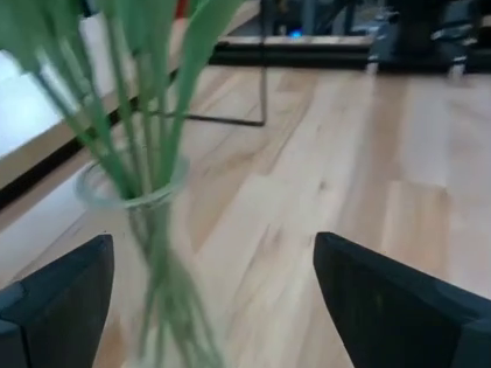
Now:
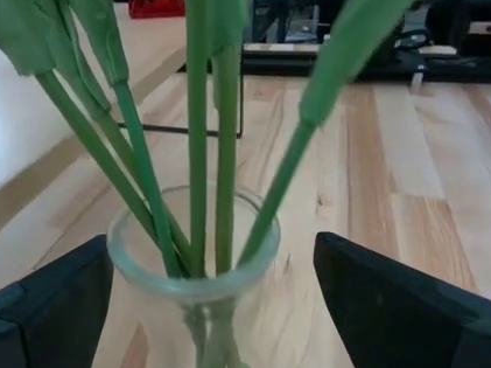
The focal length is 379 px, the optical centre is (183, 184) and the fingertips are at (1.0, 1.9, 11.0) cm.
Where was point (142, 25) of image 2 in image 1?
[173, 24]
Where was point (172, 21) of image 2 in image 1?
[185, 21]
